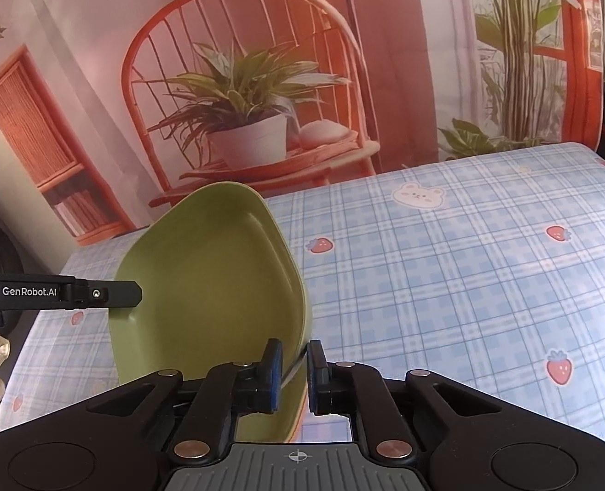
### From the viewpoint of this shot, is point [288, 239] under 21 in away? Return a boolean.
True

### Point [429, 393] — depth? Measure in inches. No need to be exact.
It's about 3 in away.

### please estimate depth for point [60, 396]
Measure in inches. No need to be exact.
About 12 in.

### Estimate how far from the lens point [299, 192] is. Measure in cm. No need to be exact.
I'd estimate 48 cm.

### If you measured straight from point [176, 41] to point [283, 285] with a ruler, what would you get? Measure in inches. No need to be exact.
Around 19 in, point to point.

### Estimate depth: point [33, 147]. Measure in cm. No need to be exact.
It's roughly 54 cm from the lens.

